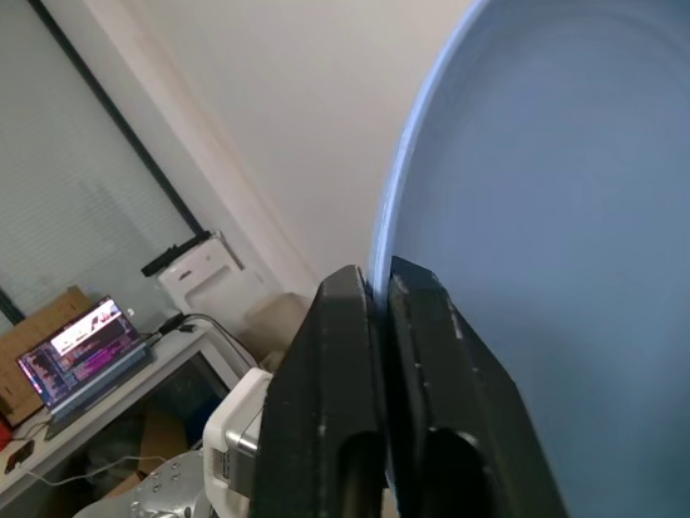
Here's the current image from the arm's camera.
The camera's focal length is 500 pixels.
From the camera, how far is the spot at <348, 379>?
The spot at <348, 379> sits about 65 millimeters away.
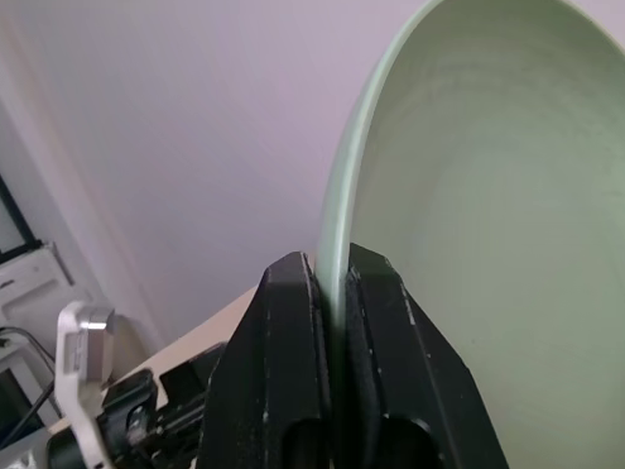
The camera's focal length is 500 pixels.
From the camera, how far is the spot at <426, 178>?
The spot at <426, 178> sits about 136 millimeters away.
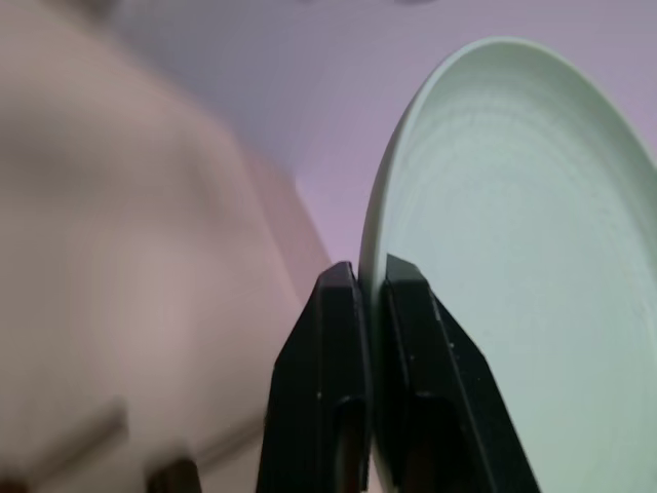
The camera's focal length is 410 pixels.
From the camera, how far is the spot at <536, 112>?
The spot at <536, 112> sits about 164 millimeters away.
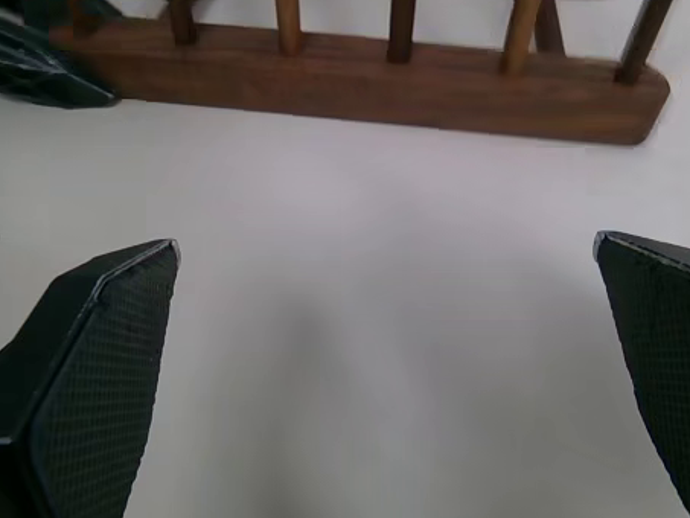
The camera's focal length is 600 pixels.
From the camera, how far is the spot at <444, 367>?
The spot at <444, 367> sits about 145 millimeters away.
